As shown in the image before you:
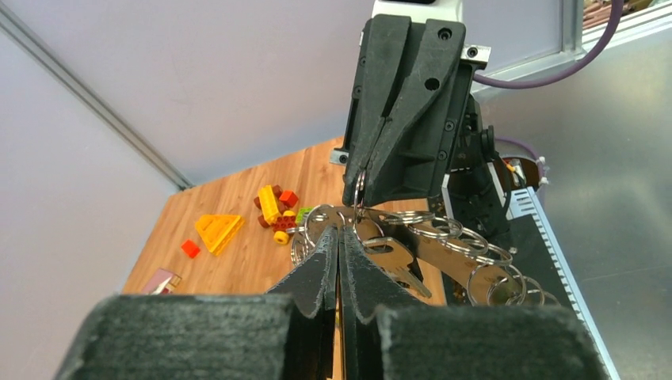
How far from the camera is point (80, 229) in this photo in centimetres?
72.8

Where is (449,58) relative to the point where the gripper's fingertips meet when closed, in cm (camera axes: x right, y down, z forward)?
(5.9, -9.0, 3.4)

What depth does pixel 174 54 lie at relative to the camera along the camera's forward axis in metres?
0.73

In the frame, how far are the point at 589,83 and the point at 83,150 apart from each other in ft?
3.43

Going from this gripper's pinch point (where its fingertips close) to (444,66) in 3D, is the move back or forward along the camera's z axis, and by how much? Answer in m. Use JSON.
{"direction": "forward", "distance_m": 0.033}

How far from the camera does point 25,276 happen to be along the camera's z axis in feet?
2.04

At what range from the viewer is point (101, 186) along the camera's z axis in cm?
79.3

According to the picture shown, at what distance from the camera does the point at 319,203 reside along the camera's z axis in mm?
676

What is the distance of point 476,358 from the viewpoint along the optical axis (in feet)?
0.10

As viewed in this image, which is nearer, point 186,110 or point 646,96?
point 646,96

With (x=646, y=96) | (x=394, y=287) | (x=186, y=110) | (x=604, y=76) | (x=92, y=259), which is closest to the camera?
(x=394, y=287)

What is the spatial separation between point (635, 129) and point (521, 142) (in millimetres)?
149

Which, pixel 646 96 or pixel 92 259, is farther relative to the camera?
pixel 92 259

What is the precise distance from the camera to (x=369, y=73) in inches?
7.42

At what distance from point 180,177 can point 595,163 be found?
0.98 m

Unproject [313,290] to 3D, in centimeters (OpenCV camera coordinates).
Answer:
(-0.7, 2.3, 8.1)

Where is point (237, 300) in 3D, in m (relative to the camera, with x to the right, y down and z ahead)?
(-0.011, 0.011, 0.035)

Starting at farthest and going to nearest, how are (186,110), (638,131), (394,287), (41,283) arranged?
(186,110) → (41,283) → (638,131) → (394,287)

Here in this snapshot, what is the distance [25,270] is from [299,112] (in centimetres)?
62.2

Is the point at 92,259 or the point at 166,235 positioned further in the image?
the point at 166,235

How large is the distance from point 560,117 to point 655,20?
0.29 metres

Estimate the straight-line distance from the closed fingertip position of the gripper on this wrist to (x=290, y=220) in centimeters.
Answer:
51.0

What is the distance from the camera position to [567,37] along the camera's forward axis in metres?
0.65

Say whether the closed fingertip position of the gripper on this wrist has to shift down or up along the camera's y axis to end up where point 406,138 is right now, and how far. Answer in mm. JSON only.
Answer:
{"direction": "up", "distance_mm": 48}

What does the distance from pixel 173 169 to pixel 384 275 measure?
1.01m

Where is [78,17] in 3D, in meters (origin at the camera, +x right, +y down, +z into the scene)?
(-0.537, -0.357, 0.688)

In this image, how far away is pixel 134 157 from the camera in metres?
0.90
